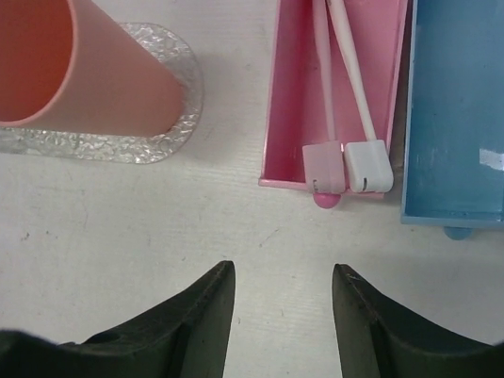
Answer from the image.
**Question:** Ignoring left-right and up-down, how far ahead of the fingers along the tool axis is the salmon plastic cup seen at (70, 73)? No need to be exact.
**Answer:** roughly 9 centimeters

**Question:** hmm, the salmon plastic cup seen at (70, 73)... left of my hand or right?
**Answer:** left

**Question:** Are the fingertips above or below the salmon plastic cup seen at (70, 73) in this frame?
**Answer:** below

